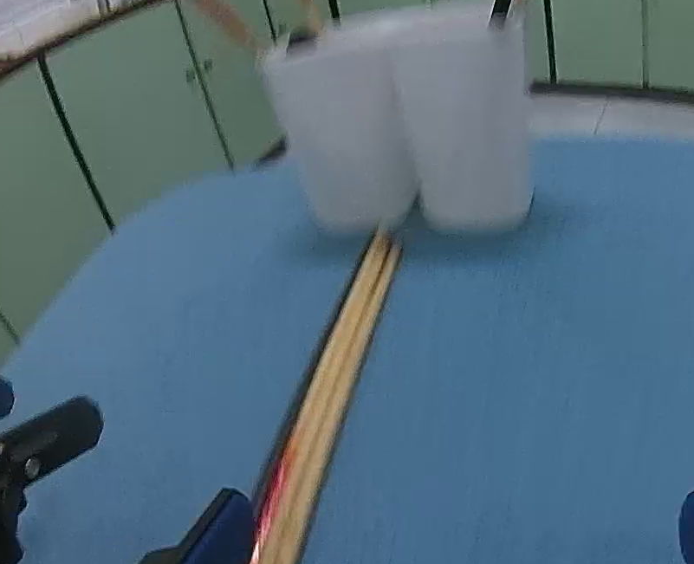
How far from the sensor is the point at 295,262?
0.331 meters

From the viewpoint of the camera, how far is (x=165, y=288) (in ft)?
1.173

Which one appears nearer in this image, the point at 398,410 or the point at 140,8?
the point at 398,410

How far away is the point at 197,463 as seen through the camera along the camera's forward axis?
8.75 inches

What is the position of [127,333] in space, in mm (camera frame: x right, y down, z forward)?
(-145, 29, 328)

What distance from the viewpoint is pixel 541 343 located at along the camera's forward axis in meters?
0.219

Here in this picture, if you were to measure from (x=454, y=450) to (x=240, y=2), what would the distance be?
1.910 metres

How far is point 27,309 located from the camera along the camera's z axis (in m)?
1.249

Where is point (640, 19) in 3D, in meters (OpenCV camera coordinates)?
(0.975, -0.989, 1.533)

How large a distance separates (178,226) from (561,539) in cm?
38.6

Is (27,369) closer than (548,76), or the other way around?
(27,369)

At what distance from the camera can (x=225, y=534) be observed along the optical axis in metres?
0.096

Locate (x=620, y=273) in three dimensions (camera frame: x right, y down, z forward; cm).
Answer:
(13.5, -0.7, 24.1)

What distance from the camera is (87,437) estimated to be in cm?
16.2

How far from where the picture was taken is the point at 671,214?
0.270m

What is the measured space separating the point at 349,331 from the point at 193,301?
12.6 cm

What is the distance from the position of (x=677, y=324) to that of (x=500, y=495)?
0.379 ft

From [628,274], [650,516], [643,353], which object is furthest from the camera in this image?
[628,274]

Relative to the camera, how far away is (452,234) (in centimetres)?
30.7

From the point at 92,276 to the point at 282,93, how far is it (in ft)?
0.784

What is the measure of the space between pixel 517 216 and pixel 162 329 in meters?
0.225

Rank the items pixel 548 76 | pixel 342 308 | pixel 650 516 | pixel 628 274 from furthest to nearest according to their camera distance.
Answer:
pixel 548 76 → pixel 342 308 → pixel 628 274 → pixel 650 516

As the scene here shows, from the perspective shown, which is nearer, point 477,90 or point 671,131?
point 477,90
